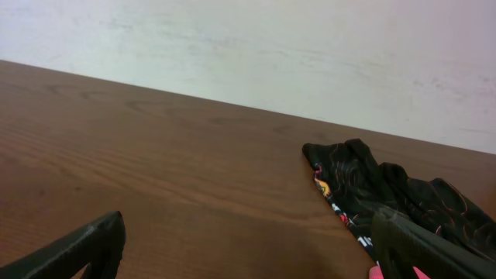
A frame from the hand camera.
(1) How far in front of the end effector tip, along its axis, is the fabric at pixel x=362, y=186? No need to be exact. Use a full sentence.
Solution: For the fingertips to be even with the fabric at pixel x=362, y=186, the arm must advance 0.27 metres.
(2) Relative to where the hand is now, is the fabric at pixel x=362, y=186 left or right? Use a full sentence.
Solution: Measured against the claw, the fabric at pixel x=362, y=186 lies right.
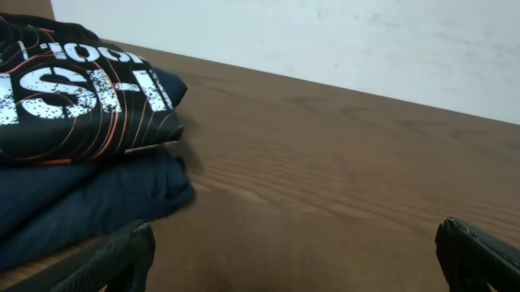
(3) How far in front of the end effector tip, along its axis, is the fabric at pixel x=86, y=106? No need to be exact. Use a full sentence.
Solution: For the fingertips to be even with the fabric at pixel x=86, y=106, the arm must advance 0.13 metres.
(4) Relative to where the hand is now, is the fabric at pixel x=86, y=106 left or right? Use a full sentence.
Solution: Measured against the claw, the fabric at pixel x=86, y=106 lies left.
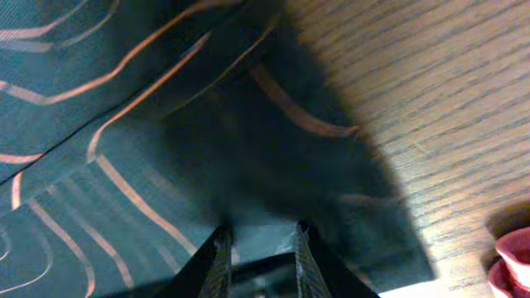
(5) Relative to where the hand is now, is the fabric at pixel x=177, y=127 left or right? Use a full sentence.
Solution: Measured against the claw, the fabric at pixel x=177, y=127 lies left.
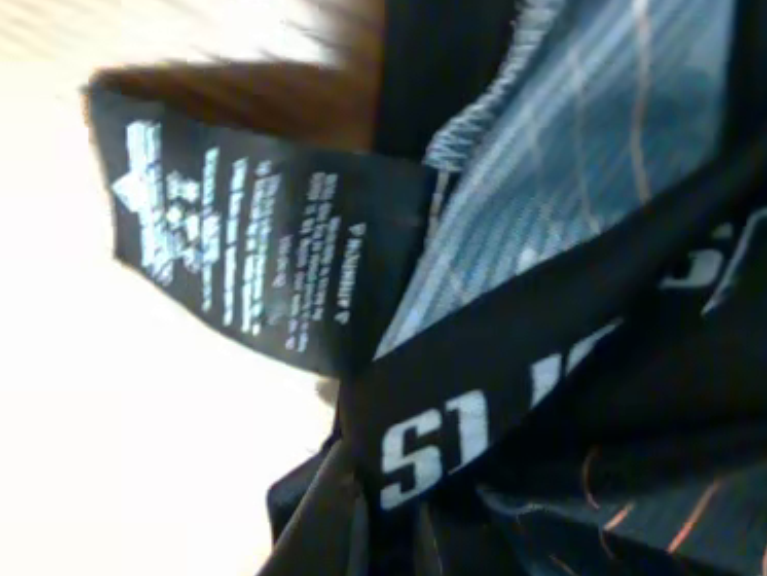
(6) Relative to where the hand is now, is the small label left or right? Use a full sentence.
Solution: Measured against the claw, the small label lies left.
